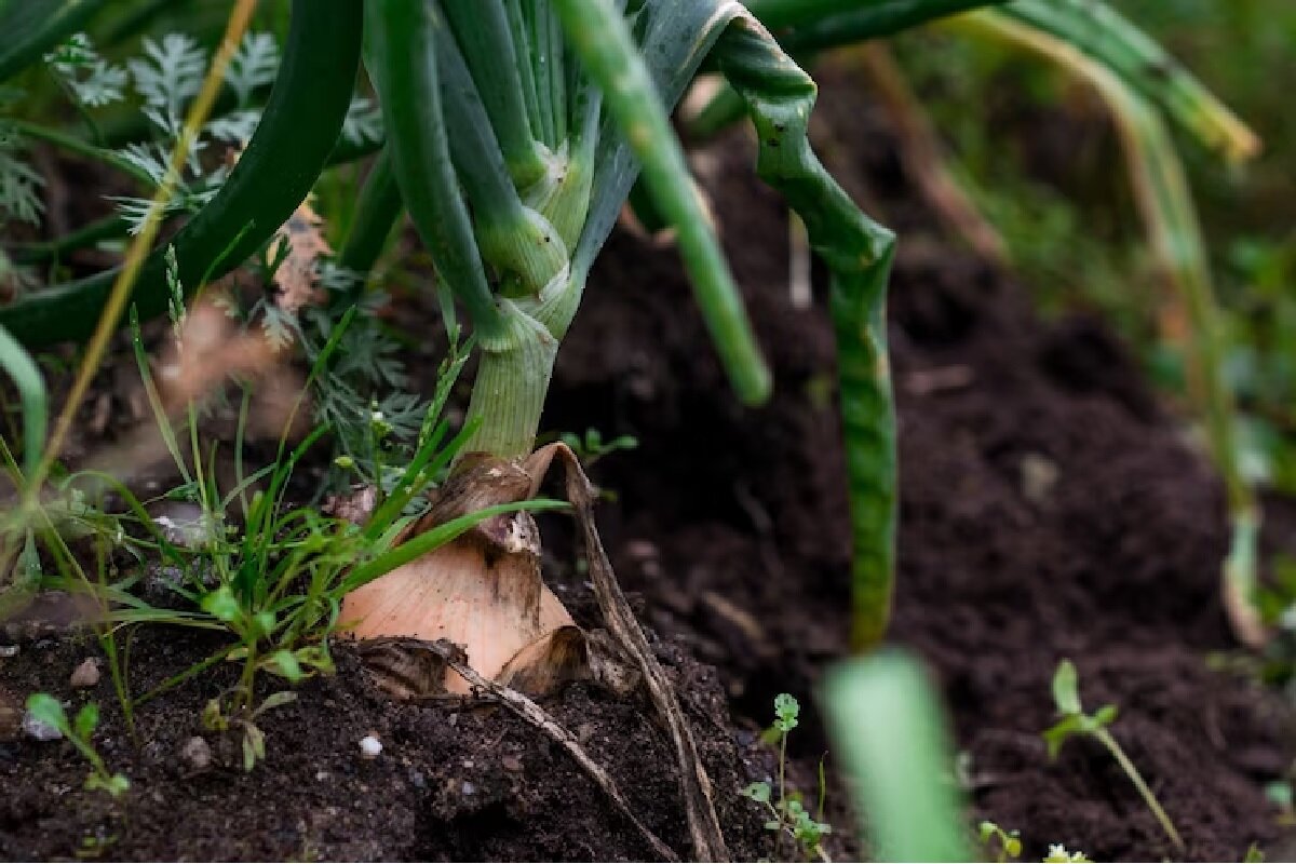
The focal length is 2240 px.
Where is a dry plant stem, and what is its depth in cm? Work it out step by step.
Location: (926, 153)
Edges: (863, 44), (998, 265)
Size in the image = sqrt((998 - 863)^2 + (265 - 44)^2) = 259 px
Real size ≈ 12.8 cm
Depth = focal length * real size / size in the image = 2240 * 12.8 / 259 = 110.7 cm
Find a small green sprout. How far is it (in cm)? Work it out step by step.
Location: (1101, 734)
Edges: (1054, 673), (1178, 849)
Size in the image = sqrt((1178 - 1054)^2 + (849 - 673)^2) = 215 px
Real size ≈ 6.6 cm
Depth = focal length * real size / size in the image = 2240 * 6.6 / 215 = 68.8 cm
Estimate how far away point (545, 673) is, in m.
0.573
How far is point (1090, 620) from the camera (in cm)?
84.4
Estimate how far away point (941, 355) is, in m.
0.996
